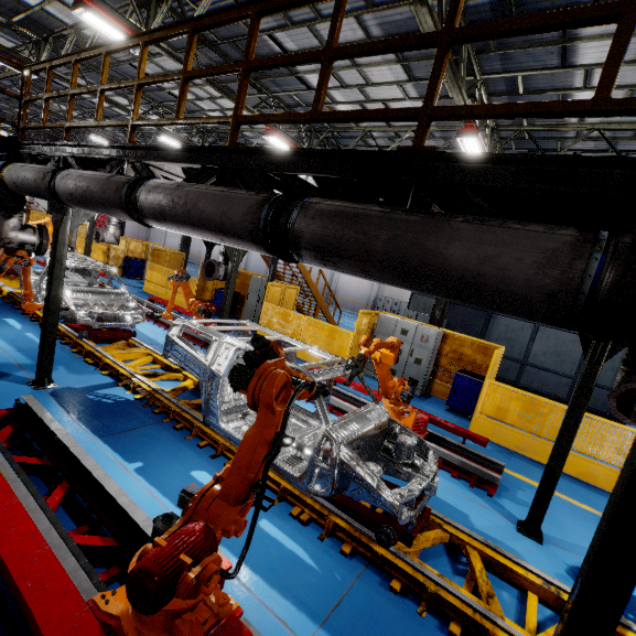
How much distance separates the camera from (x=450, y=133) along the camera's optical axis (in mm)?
13354

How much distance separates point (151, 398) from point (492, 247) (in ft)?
21.3

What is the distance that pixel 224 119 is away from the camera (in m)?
3.66

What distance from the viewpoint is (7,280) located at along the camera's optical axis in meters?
12.6

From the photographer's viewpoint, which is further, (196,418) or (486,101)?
(486,101)

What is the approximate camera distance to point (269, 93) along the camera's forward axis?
13.4m

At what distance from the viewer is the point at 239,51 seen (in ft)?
37.0

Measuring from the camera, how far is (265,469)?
2.68 m

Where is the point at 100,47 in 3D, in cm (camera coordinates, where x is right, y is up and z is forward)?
(-309, 384, 509)

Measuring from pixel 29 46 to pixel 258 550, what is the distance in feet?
66.9

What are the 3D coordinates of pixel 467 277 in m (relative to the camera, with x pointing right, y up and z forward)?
(0.78, 0.21, 1.85)

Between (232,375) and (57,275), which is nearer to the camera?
(232,375)

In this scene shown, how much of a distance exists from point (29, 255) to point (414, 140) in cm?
823

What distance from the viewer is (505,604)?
402cm

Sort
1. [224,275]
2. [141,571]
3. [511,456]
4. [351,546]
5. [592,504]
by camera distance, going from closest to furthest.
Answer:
[141,571]
[351,546]
[592,504]
[511,456]
[224,275]

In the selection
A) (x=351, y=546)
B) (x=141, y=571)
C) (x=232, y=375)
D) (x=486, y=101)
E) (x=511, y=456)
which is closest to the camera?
(x=141, y=571)

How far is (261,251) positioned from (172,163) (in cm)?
226

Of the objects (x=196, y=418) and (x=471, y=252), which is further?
(x=196, y=418)

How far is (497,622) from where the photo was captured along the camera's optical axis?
11.4ft

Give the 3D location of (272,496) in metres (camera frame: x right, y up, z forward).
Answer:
(-0.63, -2.50, 4.89)

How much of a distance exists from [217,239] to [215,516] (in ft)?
7.34

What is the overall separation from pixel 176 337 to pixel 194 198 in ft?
11.2

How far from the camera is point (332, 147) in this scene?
57.0ft
